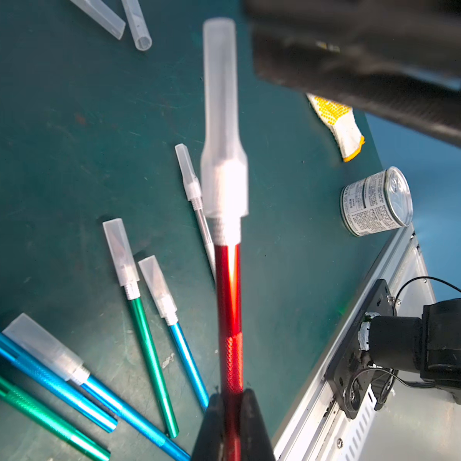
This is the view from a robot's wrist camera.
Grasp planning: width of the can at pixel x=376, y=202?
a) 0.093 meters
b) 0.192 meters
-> a) 0.093 meters
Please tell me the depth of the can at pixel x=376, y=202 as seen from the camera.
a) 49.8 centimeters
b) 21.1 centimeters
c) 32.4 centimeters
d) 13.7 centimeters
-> c) 32.4 centimeters
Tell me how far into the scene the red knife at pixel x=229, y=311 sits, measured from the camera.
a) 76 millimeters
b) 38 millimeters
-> a) 76 millimeters
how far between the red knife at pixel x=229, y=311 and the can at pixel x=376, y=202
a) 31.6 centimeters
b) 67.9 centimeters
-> a) 31.6 centimeters
